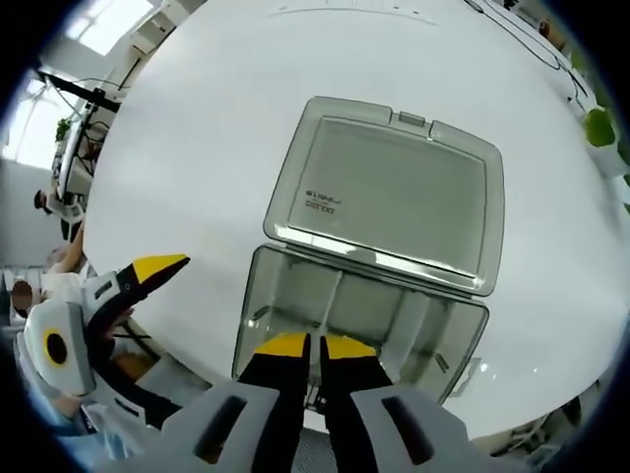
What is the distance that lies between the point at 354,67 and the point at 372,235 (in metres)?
0.183

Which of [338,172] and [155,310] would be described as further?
[155,310]

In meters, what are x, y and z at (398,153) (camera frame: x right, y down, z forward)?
(0.058, -0.062, 0.131)

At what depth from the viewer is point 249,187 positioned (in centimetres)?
17.9

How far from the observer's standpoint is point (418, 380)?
14.1 centimetres

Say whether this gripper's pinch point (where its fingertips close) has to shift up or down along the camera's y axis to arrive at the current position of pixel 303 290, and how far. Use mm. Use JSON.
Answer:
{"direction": "up", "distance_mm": 22}

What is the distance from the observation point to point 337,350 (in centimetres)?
9.0

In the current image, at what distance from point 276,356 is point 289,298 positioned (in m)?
0.087

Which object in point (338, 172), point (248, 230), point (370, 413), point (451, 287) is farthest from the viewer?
point (248, 230)

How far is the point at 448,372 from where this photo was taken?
0.348ft

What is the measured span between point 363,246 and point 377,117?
0.316ft

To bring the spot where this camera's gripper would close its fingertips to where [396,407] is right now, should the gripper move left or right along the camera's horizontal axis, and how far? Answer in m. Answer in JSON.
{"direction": "right", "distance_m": 0.022}

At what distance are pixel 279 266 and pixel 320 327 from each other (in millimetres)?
61

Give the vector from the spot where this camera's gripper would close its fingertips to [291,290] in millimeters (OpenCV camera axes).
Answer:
(-24, -22, 42)

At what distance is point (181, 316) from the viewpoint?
0.643 feet

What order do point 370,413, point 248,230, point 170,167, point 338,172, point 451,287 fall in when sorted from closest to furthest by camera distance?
point 370,413 → point 451,287 → point 338,172 → point 248,230 → point 170,167

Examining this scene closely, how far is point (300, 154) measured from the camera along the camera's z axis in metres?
0.140

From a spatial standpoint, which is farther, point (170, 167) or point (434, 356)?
point (170, 167)

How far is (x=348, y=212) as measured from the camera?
13.4 centimetres

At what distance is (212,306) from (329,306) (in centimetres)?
11.9

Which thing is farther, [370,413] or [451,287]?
[451,287]

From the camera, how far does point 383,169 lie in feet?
0.433

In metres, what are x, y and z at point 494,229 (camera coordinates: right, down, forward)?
(0.127, -0.009, 0.107)

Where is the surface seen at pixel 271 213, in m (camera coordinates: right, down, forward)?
(-0.029, -0.018, 0.132)

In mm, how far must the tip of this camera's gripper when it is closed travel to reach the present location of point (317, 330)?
39

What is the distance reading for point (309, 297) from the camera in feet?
0.540
